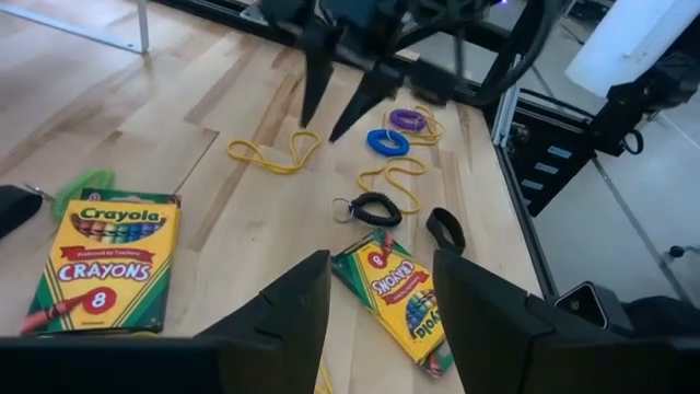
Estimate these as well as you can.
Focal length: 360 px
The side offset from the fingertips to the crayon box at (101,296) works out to 17.0 cm left.
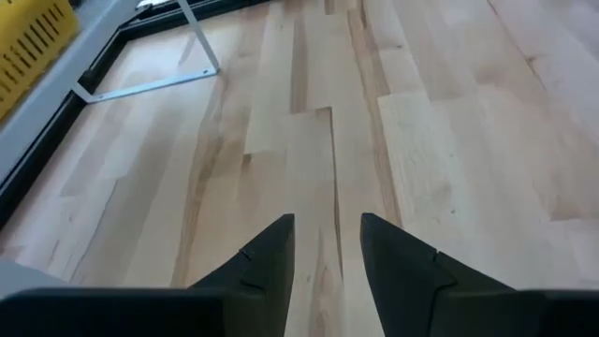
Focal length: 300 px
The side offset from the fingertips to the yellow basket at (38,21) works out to 16.3 cm left.
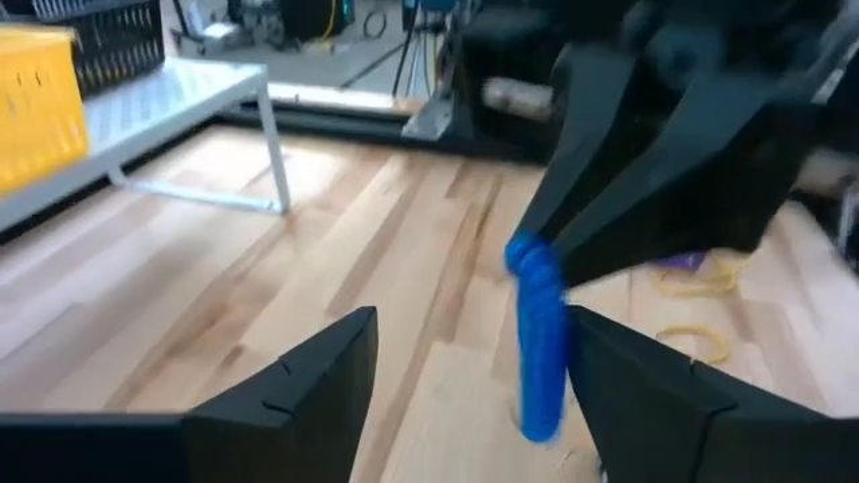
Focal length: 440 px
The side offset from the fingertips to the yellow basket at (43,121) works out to 19.6 cm left.
